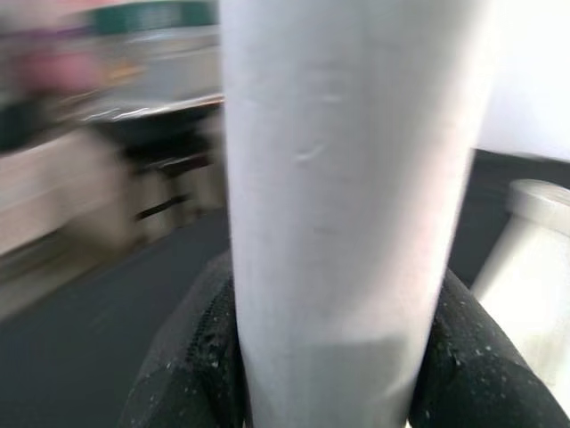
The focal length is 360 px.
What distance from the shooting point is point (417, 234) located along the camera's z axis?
56 mm

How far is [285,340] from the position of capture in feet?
0.190

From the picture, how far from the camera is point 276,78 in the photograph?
53mm

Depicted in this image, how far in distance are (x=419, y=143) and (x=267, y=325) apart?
0.122 ft

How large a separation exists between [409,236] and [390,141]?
0.015m

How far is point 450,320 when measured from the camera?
2.48 inches

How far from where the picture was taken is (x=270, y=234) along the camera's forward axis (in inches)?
2.19

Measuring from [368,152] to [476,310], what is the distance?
35 millimetres

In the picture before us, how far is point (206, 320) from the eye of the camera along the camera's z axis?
0.065m

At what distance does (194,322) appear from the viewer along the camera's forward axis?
0.211 feet

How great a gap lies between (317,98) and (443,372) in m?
0.050

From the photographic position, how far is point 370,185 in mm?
56

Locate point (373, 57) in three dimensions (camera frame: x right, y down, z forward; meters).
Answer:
(0.012, -0.021, 0.050)

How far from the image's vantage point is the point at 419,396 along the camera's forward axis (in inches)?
2.58

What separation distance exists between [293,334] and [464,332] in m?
0.029

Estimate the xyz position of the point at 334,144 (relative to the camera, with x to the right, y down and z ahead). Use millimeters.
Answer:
(7, -10, 55)

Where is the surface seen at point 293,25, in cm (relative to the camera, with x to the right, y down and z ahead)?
(0.1, -2.5, 4.8)
